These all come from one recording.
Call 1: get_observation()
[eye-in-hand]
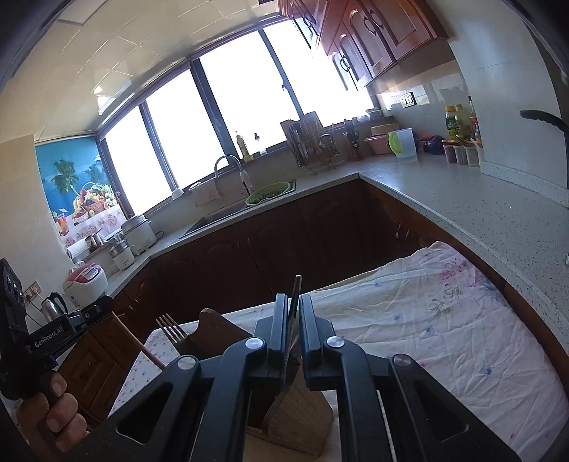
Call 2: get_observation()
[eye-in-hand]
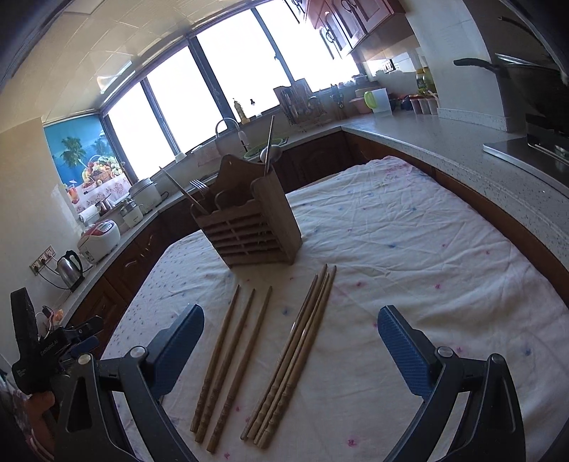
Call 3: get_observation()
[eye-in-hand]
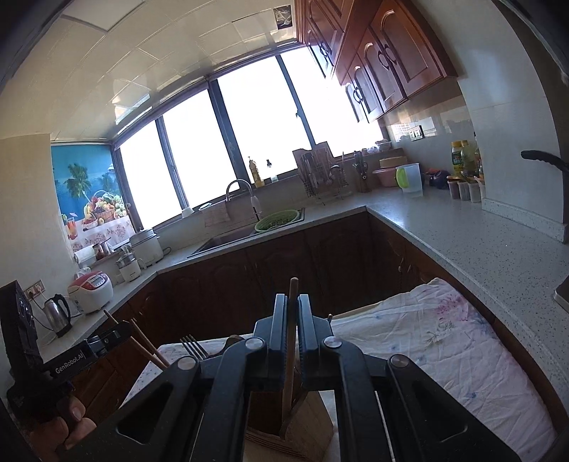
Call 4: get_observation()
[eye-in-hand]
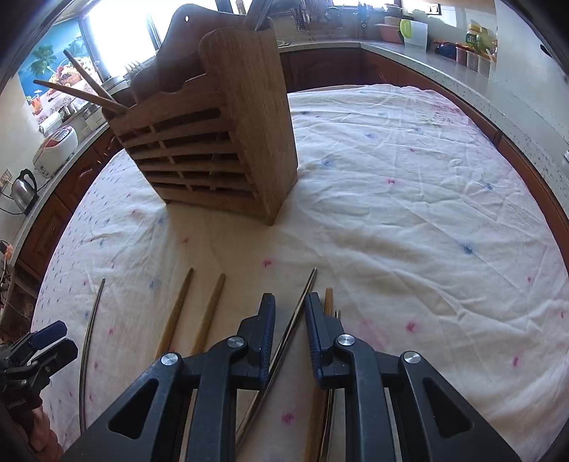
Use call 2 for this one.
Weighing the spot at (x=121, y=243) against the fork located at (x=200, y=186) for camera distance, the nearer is the fork located at (x=200, y=186).
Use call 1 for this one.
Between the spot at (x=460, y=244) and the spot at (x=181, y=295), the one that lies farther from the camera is the spot at (x=181, y=295).
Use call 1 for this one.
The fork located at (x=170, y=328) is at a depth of 0.2 m.
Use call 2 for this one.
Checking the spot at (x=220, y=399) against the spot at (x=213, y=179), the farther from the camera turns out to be the spot at (x=213, y=179).
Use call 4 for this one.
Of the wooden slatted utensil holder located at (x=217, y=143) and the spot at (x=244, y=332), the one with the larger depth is the wooden slatted utensil holder located at (x=217, y=143).
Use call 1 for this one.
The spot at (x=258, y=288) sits 1.4 m from the camera.
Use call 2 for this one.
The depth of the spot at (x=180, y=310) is 0.4 m.
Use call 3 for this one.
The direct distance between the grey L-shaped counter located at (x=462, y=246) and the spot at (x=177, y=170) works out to 2.2 m.
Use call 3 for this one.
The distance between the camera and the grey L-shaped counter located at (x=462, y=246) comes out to 0.4 m.
